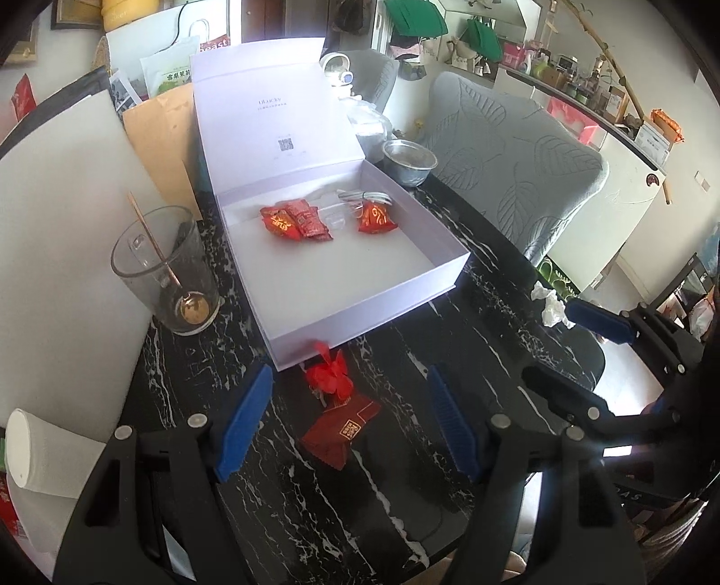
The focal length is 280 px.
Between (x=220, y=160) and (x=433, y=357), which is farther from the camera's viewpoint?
(x=220, y=160)

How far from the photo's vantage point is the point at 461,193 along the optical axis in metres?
0.538

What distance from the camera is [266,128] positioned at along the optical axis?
0.326m

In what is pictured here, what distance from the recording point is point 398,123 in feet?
6.752

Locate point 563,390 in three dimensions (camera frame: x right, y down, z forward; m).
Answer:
(0.107, 0.050, 0.102)

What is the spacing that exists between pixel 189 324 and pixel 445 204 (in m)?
0.409

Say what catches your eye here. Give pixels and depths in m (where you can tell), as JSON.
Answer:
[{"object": "black marble table", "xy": [405, 450], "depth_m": 0.205}, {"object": "metal bowl", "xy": [410, 162]}, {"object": "white board", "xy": [68, 252]}, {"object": "spoon", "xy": [167, 270], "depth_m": 0.173}, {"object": "red bow", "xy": [330, 377], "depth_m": 0.213}, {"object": "open white gift box", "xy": [360, 306], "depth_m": 0.229}]

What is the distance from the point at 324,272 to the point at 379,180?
0.535 ft

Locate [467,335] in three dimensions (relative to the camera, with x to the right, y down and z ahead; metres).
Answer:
(0.127, 0.049, 0.279)

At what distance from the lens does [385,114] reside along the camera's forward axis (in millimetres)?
1935

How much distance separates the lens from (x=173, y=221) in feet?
0.710

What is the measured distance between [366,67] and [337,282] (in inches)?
26.78

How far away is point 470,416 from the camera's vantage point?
7.5cm

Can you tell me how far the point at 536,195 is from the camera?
1.394ft

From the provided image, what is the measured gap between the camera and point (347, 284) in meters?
0.305

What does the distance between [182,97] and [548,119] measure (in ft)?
2.191

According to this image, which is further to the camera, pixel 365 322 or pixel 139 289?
pixel 365 322

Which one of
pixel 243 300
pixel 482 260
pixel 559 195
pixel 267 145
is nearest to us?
pixel 243 300
